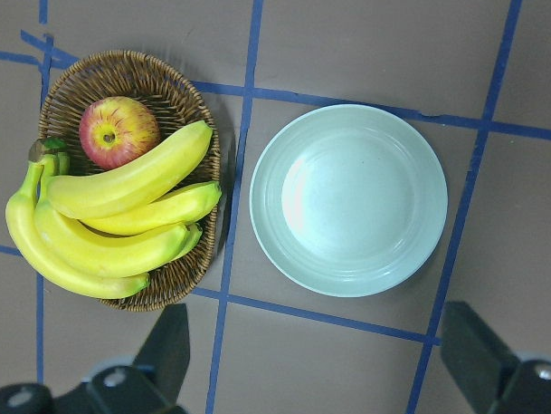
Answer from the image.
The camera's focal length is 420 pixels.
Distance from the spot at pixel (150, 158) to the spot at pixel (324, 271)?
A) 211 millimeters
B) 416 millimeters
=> A) 211 millimeters
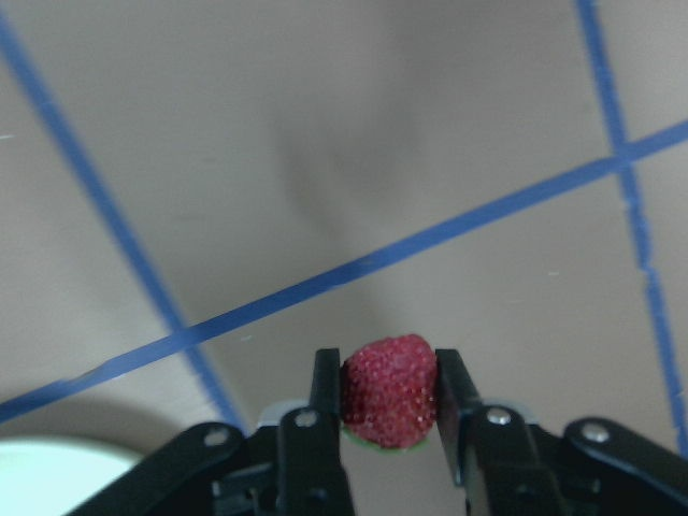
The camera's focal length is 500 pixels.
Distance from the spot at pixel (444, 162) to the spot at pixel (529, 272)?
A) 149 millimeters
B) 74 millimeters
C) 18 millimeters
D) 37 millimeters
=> B) 74 millimeters
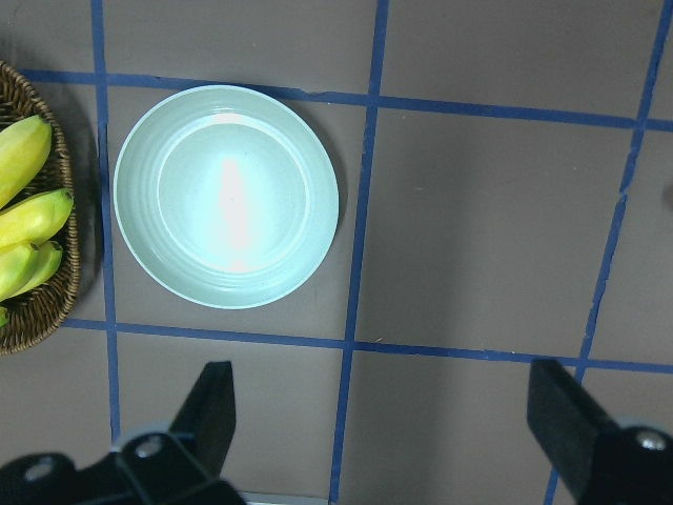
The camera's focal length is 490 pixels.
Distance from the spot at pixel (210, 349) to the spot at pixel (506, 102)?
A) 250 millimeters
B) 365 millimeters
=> B) 365 millimeters
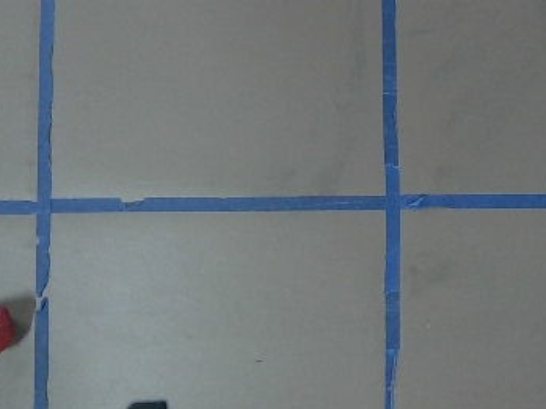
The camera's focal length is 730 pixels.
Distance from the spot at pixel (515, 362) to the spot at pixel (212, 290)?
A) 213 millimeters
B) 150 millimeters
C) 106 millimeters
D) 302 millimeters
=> A) 213 millimeters
